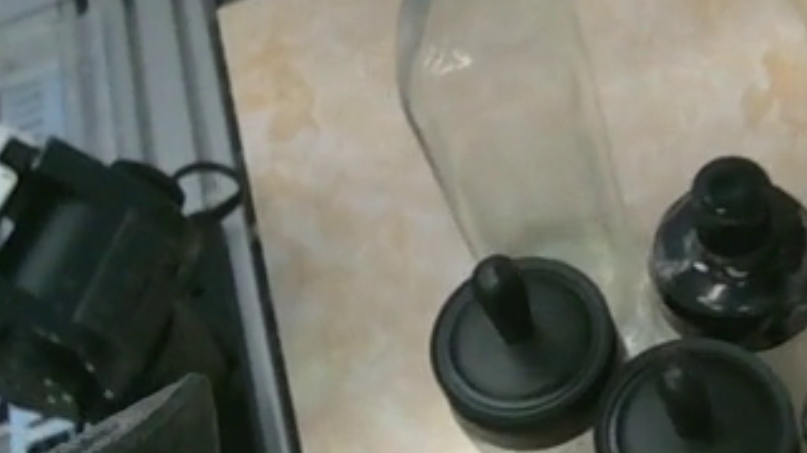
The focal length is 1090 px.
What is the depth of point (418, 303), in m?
0.50
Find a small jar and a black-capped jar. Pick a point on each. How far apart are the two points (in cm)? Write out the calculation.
Small jar: pixel (695, 429), depth ~ 31.9 cm
Black-capped jar: pixel (740, 275), depth ~ 34.7 cm
Gap across the image ~ 4.8 cm
Depth gap = 34.7 - 31.9 = 2.8 cm
Distance = sqrt(gap across the image**2 + depth gap**2) = sqrt(4.8**2 + 2.8**2) = 5.6 cm
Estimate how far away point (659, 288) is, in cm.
36.0
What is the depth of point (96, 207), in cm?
38.5
